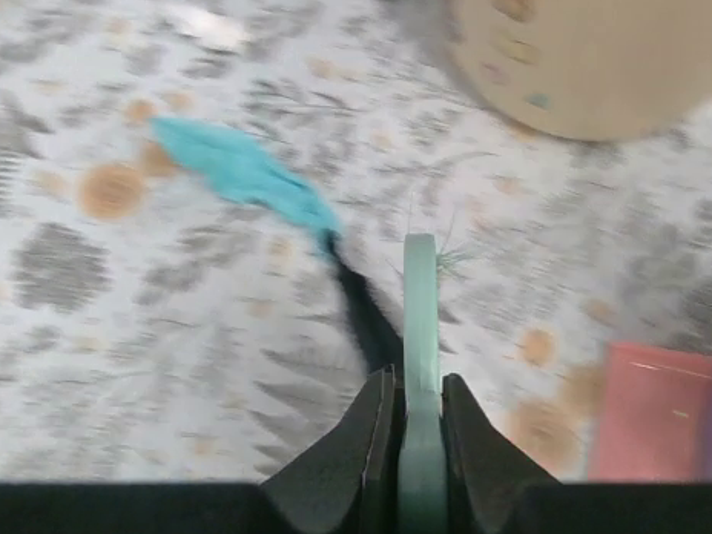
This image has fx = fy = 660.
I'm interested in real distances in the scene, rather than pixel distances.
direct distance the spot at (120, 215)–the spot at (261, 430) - 168 mm.
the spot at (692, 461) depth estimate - 364 mm.
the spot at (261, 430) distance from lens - 398 mm.
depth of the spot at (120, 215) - 447 mm.
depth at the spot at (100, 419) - 410 mm.
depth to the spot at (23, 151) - 467 mm.
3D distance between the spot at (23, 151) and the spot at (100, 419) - 189 mm.
